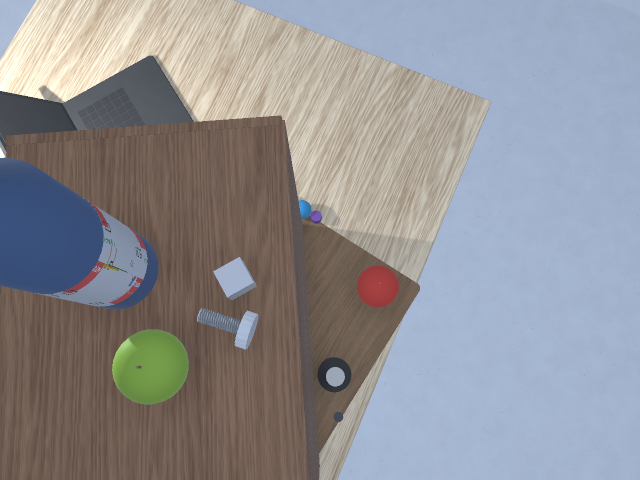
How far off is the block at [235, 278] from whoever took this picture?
Its depth is about 57.5 centimeters.

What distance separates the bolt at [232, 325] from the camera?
Its depth is about 57.2 centimeters.

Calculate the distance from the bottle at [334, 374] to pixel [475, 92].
About 142.3 centimeters, straight-line.

